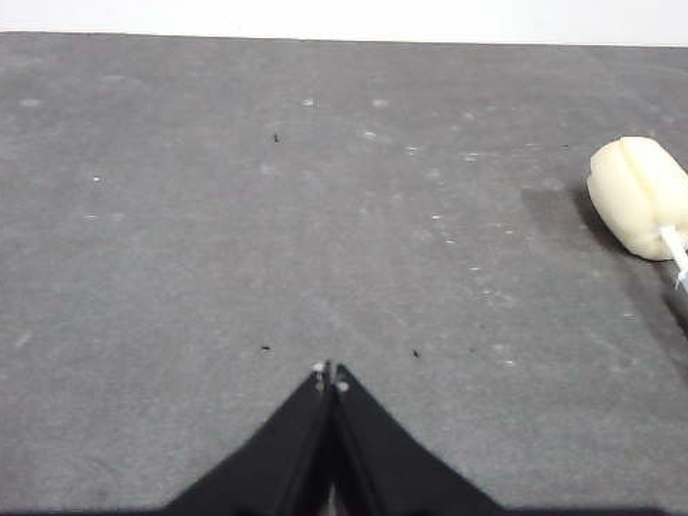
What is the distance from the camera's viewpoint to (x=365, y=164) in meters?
0.475

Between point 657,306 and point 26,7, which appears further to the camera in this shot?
point 26,7

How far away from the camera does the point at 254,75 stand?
61.9 cm

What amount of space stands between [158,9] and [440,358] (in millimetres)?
557

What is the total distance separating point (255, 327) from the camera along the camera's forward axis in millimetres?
321

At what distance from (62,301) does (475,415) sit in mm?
214

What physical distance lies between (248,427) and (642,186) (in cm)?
26.3

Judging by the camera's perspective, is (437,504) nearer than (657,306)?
Yes

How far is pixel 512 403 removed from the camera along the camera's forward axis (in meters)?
0.287

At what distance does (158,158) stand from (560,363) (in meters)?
0.312

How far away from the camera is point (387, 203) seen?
429 mm

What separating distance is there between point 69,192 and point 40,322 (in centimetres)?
13.3

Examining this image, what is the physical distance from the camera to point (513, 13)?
71.6 cm

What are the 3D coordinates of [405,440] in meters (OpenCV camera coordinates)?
(0.009, 0.028, 0.098)

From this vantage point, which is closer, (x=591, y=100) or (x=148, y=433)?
(x=148, y=433)

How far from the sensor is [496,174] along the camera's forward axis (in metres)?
0.472

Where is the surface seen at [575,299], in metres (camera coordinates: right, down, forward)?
(0.126, 0.023, 0.353)

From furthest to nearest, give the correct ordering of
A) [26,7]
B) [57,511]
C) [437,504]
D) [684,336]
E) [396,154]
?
[26,7] > [396,154] > [684,336] > [57,511] > [437,504]

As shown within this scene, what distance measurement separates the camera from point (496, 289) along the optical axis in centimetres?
35.7

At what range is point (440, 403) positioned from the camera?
0.284 m

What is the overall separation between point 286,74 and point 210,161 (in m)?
0.198

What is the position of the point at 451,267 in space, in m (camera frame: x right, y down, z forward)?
(0.063, 0.005, 0.373)

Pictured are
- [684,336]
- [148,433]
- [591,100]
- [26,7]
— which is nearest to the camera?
[148,433]
